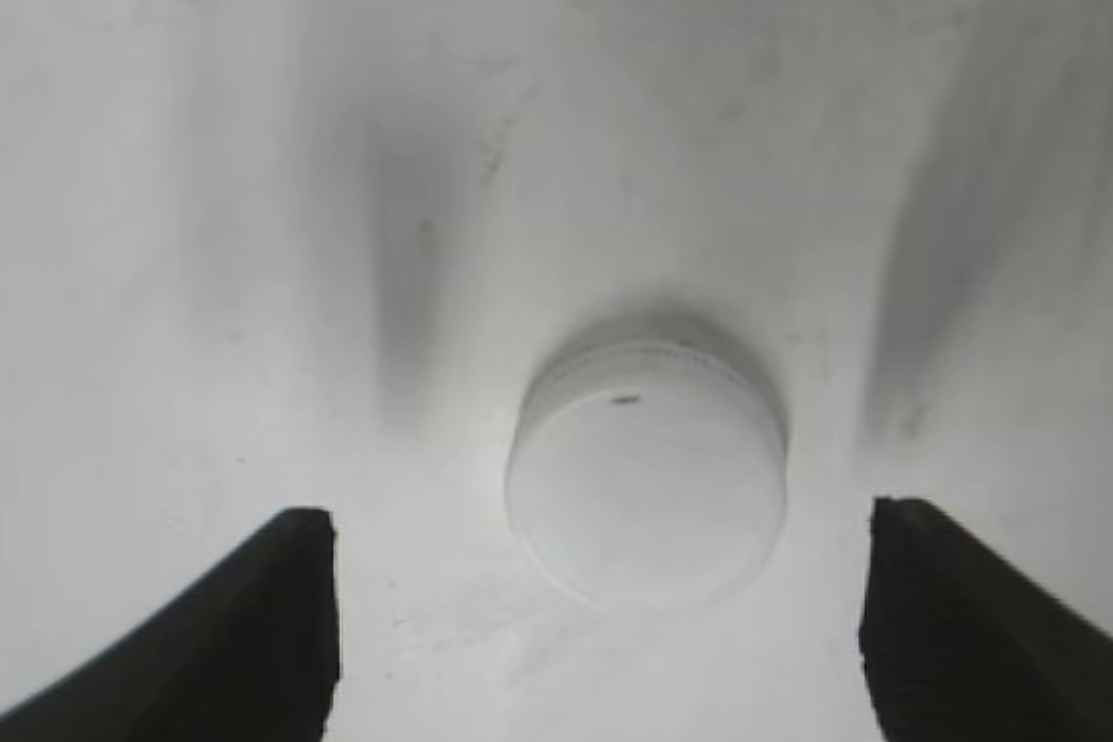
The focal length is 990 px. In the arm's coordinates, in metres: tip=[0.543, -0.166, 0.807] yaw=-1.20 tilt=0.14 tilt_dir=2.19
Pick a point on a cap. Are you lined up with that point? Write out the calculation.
Cap: pixel (647, 468)
Going straight down, the gripper lands at: (618, 492)
Error right in the picture ≈ 0.004 m
Error up in the picture ≈ 0.004 m
Picture right, in the arm's axes = (cos(yaw), sin(yaw)) = (cos(-1.20), sin(-1.20)) = (0.362, -0.932)
Picture up, in the arm's axes = (-sin(yaw), cos(yaw)) = (0.932, 0.362)
Move = error right × picture right + error up × picture up = 0.004 × (0.362, -0.932) + 0.004 × (0.932, 0.362) = (0.005, -0.002) m
New position = tip + move = (0.543, -0.166) + (0.005, -0.002) = (0.548, -0.168) m
Distance to move = √(0.005² + (-0.002)²) = 0.005 m
Lined up (within 0.02 m)? 0.005 < 0.02, so yes
